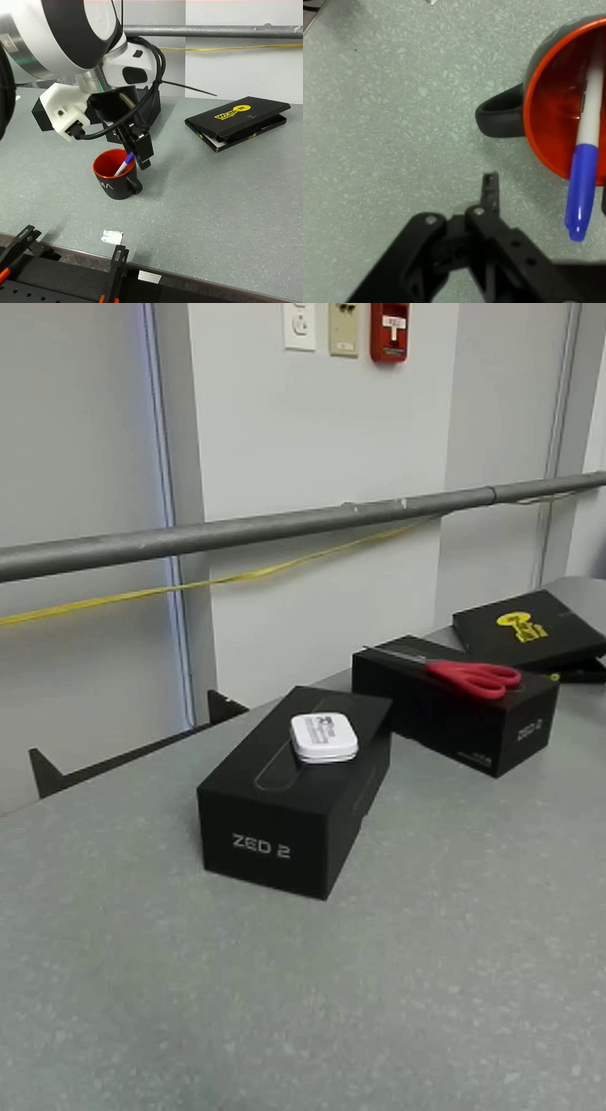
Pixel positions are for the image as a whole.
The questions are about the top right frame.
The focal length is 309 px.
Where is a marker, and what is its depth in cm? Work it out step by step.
Pixel: (585, 181)
Edge pixels: (575, 143), (598, 145)
Size in pixels = sqrt((598 - 575)^2 + (145 - 143)^2) = 23 px
True size ≈ 1.2 cm
Depth = focal length * true size / size in pixels = 309 * 1.2 / 23 = 16.1 cm
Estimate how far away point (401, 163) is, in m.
0.274
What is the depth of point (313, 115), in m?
0.257
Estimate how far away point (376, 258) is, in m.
0.327
